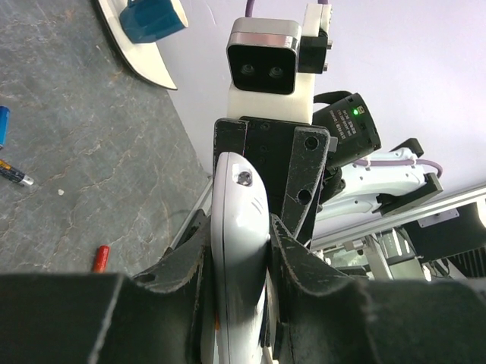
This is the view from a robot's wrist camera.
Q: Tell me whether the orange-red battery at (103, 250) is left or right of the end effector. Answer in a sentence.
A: The lateral correction needed for the orange-red battery at (103, 250) is to the left.
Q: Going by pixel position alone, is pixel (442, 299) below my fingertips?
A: Yes.
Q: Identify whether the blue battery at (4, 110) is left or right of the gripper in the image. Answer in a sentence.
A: Relative to the gripper, the blue battery at (4, 110) is on the left.
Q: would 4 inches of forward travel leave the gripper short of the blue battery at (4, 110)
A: Yes
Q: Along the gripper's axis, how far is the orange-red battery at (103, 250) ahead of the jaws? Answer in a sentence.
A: The forward distance from the fingertips along the gripper's axis to the orange-red battery at (103, 250) is 6.9 centimeters.
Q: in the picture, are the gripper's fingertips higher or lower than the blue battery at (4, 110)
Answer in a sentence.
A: The gripper's fingertips are lower in the picture.
